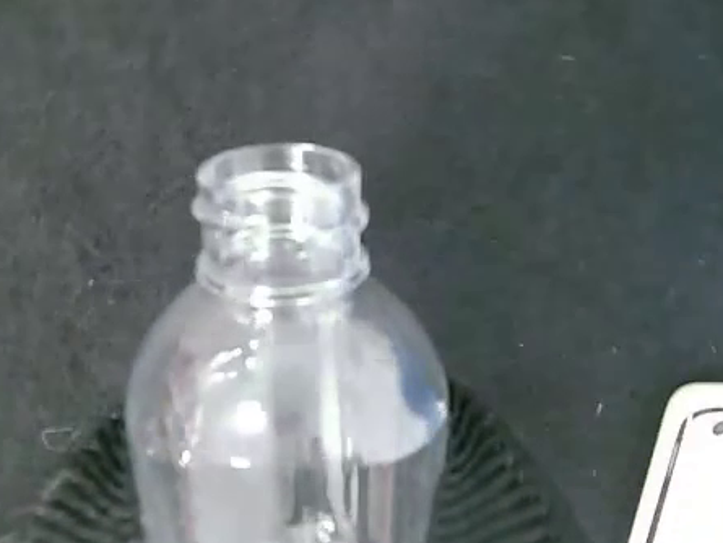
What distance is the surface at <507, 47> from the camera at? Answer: About 16.7cm
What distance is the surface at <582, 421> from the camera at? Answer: About 20.3cm
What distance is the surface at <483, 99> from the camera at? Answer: About 17.0cm
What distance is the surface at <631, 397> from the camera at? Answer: About 20.3cm
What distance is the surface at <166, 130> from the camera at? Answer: About 16.0cm
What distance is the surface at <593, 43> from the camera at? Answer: About 17.0cm
